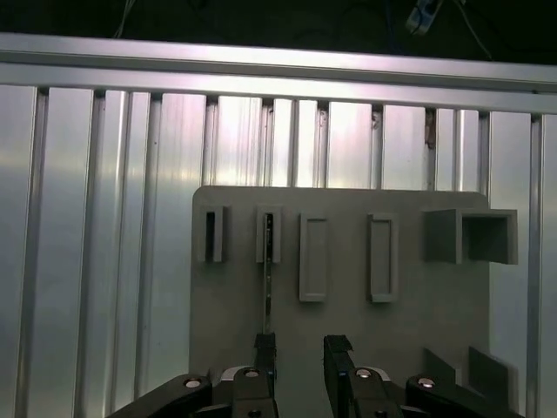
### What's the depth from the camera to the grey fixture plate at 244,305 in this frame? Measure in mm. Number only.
232

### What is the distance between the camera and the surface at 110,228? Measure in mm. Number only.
240

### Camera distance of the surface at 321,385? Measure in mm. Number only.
232

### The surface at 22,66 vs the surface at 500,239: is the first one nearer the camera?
nope

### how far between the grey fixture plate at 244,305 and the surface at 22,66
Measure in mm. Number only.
231

